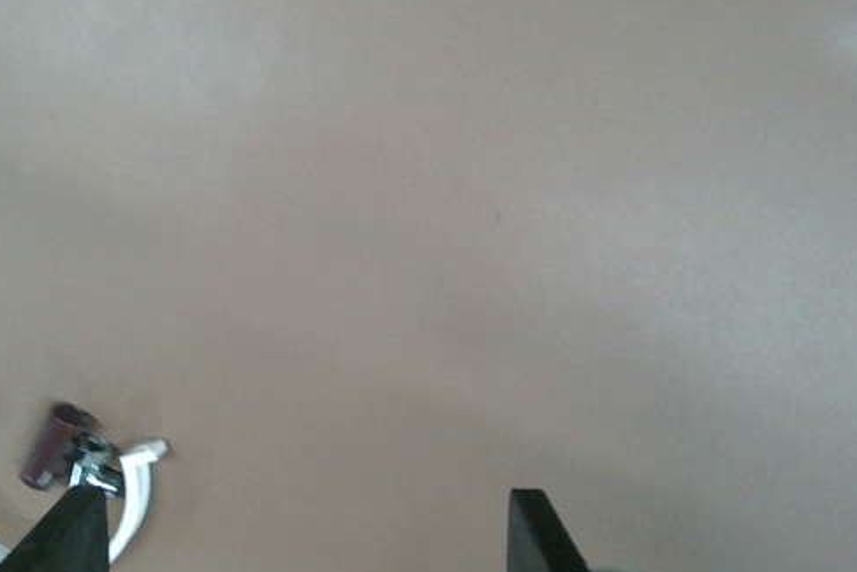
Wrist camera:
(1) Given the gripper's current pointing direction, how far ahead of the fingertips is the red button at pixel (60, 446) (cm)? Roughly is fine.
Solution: 34 cm or so.
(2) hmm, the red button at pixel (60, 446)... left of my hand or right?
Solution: It's left for the red button at pixel (60, 446).
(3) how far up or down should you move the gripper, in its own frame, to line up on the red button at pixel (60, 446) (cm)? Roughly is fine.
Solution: Move 10 cm down.
